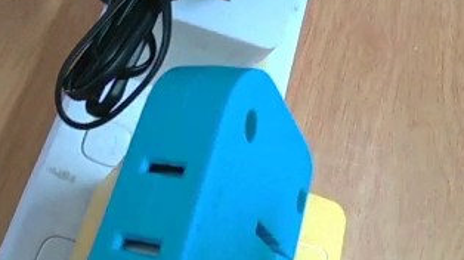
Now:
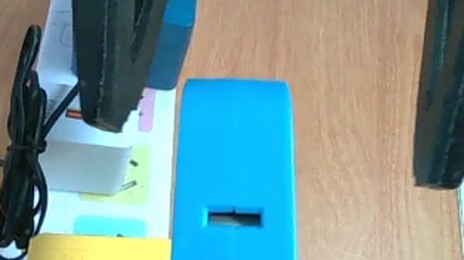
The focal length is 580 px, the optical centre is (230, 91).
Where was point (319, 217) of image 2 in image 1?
[430, 186]
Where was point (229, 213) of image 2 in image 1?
moved
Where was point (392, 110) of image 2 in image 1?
out of view
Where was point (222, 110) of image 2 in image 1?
moved
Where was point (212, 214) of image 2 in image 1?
moved
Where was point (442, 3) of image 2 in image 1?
moved
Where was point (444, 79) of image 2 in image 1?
moved
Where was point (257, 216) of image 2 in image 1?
moved
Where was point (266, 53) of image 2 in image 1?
out of view
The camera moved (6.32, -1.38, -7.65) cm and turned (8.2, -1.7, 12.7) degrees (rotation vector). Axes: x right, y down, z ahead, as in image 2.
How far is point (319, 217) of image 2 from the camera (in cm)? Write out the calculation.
In image 1: (430, 186)
Lens distortion: small
With the camera's turn undone = (430, 186) rotated by (-8.2, 1.7, -12.7) degrees = (482, 224)
Disparity in x = 482 - 319 = 163 px
Pixels from centre = 482 - 230 = 252 px
Depth = (focal length * move right - pixels from centre * move ahead) / disparity = (580 * 6.32 - 252 * (-7.65)) / 163 = (3665.6 - (-1927.8)) / 163 = 5593.4 / 163 = 34.3 cm
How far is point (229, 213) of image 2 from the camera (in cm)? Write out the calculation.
In image 1: it moved, so can't triangulate
Depth by eye: about 7.8 cm
